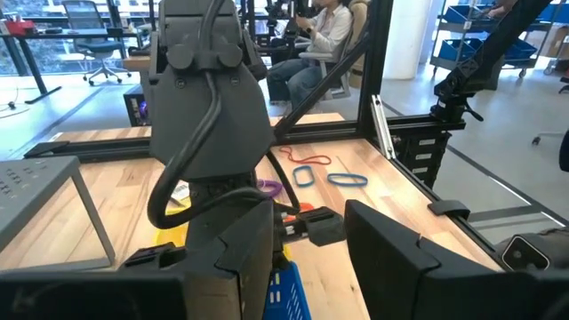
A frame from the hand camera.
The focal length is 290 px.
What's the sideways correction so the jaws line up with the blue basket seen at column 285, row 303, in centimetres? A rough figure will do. Estimate: 1 cm left.
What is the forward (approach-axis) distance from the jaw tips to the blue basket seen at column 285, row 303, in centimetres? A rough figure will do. 14 cm from the fingertips.
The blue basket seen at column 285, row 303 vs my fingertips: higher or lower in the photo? In the photo, the blue basket seen at column 285, row 303 appears lower than the fingertips.
